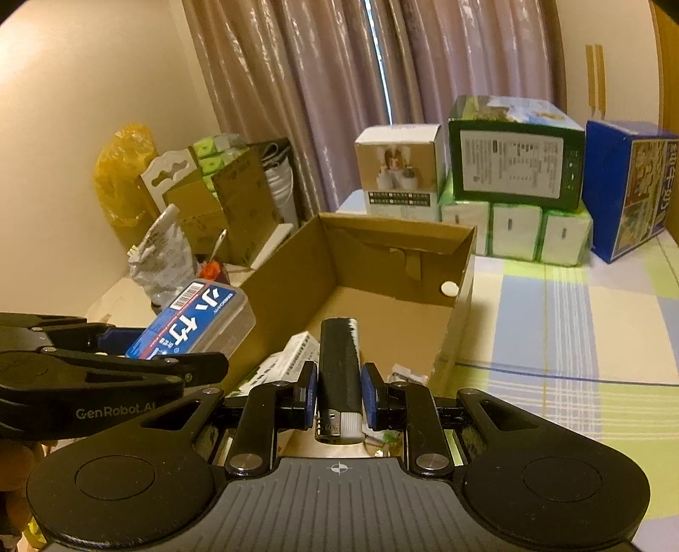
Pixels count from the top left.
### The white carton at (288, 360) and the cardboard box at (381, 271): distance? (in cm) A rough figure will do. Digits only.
20

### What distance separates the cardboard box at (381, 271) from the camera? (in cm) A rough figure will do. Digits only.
44

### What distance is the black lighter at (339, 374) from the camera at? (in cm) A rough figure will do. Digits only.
14

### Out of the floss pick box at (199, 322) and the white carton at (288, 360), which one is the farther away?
white carton

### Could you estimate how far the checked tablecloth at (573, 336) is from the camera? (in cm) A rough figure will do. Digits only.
33

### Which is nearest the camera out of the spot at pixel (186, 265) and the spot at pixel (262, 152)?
spot at pixel (186, 265)

